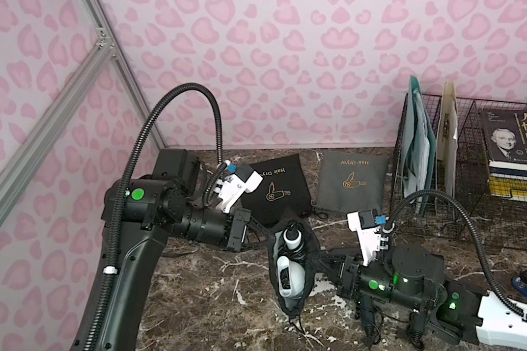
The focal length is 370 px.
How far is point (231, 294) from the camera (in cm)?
91.3
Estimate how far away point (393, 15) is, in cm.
94.7
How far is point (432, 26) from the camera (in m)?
0.967
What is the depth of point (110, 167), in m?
1.002
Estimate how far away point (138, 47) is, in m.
0.985
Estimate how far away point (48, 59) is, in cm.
77.3
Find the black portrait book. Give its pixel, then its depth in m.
(518, 140), 0.936 m
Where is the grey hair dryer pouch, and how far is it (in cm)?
(348, 182), 113.6 cm
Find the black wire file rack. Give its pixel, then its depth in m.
(503, 171), 0.920 m
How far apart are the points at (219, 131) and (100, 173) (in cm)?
54.5
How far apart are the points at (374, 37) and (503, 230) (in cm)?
64.2
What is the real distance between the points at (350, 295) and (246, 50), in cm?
72.4
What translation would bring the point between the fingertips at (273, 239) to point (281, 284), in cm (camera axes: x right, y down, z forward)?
1.3, 8.4, 1.9
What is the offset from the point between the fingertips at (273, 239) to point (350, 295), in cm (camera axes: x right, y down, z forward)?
13.1, 8.1, -5.5
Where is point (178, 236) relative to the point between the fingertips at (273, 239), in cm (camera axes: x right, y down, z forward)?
-12.8, -2.2, -10.1
